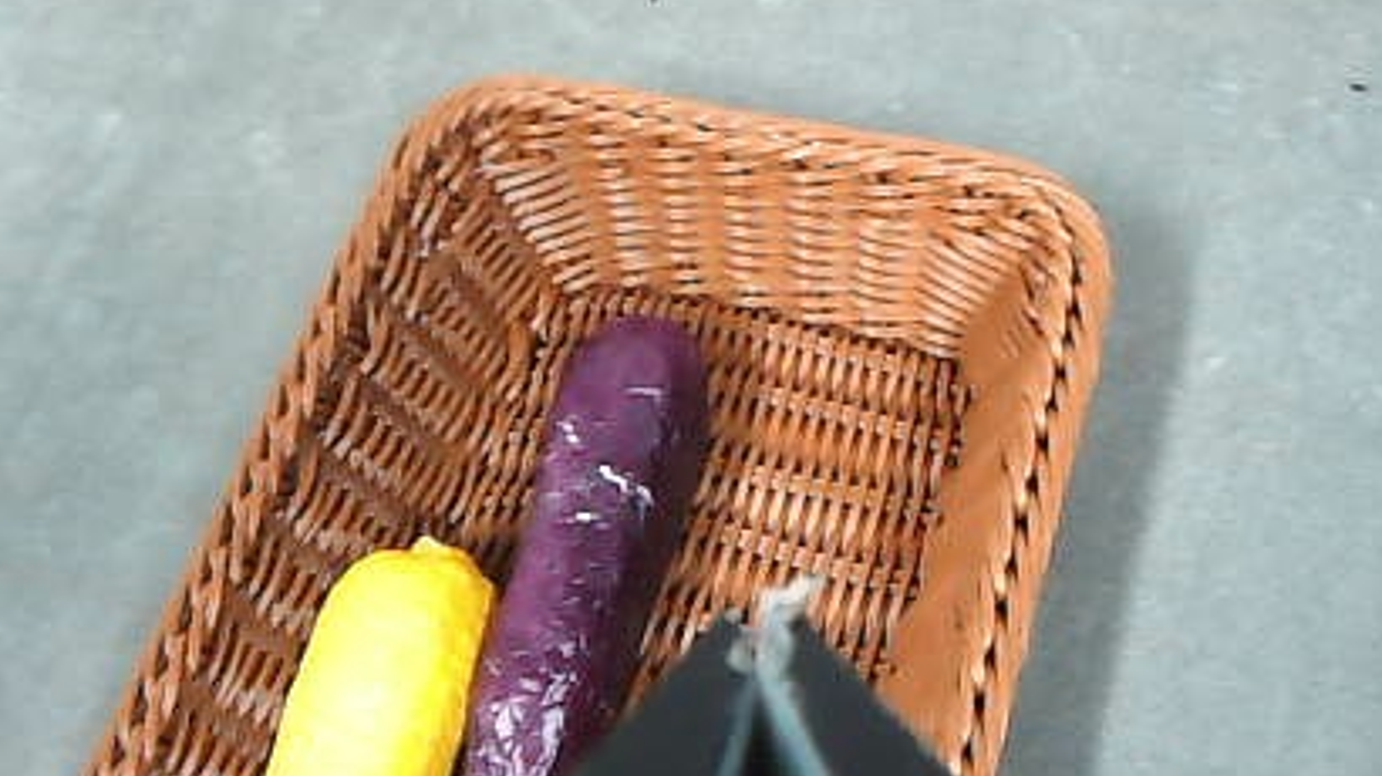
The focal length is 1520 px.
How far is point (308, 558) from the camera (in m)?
0.380
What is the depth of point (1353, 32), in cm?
46.4
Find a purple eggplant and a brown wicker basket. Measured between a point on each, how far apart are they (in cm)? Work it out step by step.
Purple eggplant: pixel (628, 423), depth ≈ 37.5 cm
Brown wicker basket: pixel (898, 298), depth ≈ 41.6 cm
Offset across the image ≈ 7.7 cm
Depth offset = 41.6 - 37.5 = 4.1 cm
Straight-line distance = √(offset across the image² + depth offset²) = √(7.7² + 4.1²) = 8.7 cm
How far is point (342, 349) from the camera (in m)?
0.387
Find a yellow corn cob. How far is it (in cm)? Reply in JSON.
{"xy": [365, 747], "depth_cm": 34.7}
